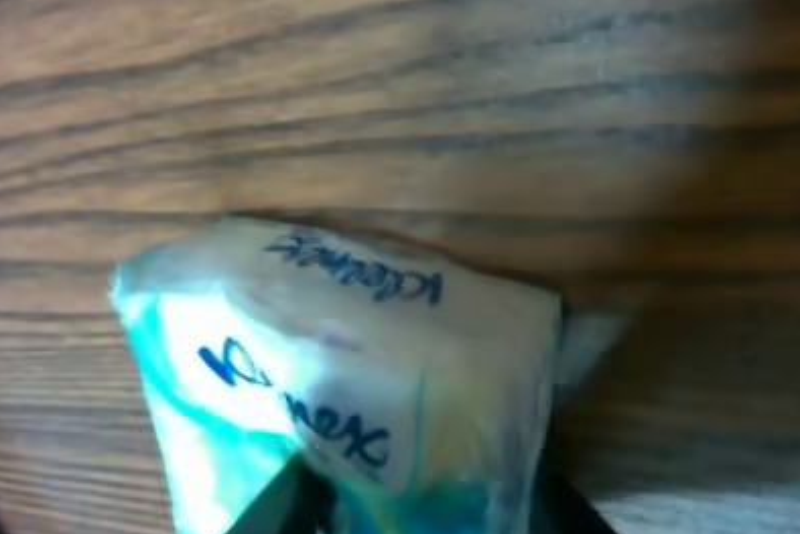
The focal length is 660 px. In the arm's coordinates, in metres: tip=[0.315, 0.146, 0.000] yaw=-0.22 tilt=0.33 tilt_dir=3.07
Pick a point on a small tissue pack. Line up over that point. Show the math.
Small tissue pack: pixel (348, 384)
Where the gripper would land: (441, 499)
Offset right in the picture ~ -0.010 m
Offset up in the picture ~ 0.023 m
Picture right, in the arm's axes = (cos(yaw), sin(yaw)) = (cos(-0.22), sin(-0.22)) = (0.976, -0.218)
Picture up, in the arm's axes = (-sin(yaw), cos(yaw)) = (0.218, 0.976)
Move = offset right * picture right + offset up * picture up = -0.010 * (0.976, -0.218) + 0.023 * (0.218, 0.976) = (-0.005, 0.025) m
New position = tip + move = (0.315, 0.146) + (-0.005, 0.025) = (0.310, 0.171) m
Distance to move = sqrt((-0.005)**2 + 0.025**2) = 0.025 m
Lined up before moving (within 0.02 m)? 0.025 >= 0.02, so no
